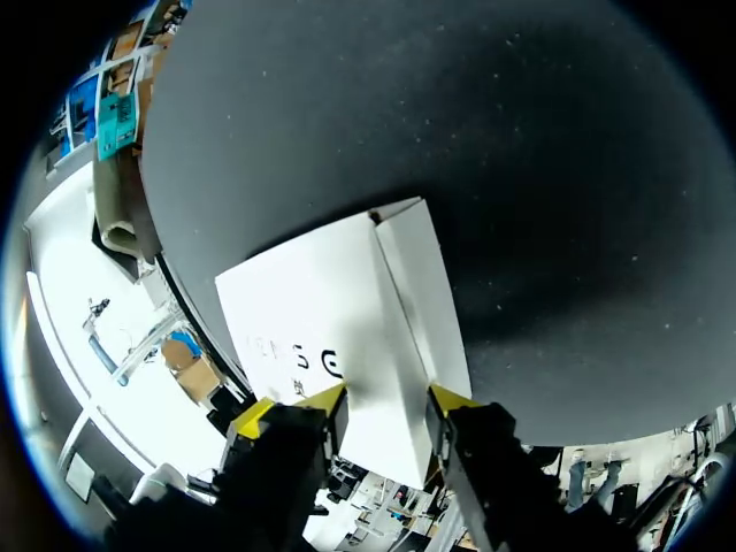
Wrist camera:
Q1. Give me the direct distance from the point at x=458, y=367 to the point at x=384, y=354. In metres, please. Leave out the unit.
A1. 0.057

Q2. I'm trying to figure out how much farther back the point at x=458, y=367 is than the point at x=384, y=354. Any idea, in metres? Leave out the unit.
A2. 0.034

Q3. How far off is the point at x=434, y=324 from whoever took this picture, in metres? Leave out the unit.
A3. 0.107

Q4. Give me the range from the camera to the point at x=538, y=205. In metres, please. Leave out the unit.
A4. 0.079

